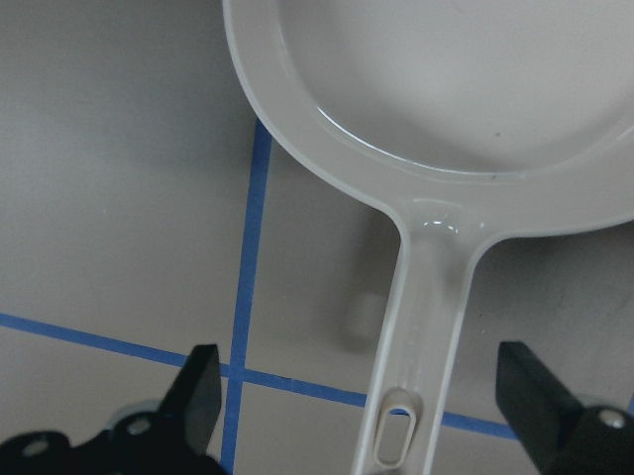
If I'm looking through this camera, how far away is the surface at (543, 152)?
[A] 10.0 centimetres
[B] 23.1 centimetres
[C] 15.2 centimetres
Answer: B
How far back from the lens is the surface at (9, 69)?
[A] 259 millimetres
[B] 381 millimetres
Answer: A
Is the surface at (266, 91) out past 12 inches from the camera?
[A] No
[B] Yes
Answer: A
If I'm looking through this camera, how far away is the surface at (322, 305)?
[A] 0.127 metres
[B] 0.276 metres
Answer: B
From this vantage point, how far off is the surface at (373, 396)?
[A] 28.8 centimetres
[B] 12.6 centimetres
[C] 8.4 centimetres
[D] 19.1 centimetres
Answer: D
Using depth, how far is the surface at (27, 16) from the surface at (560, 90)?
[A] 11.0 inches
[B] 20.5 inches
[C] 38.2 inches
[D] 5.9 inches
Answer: A
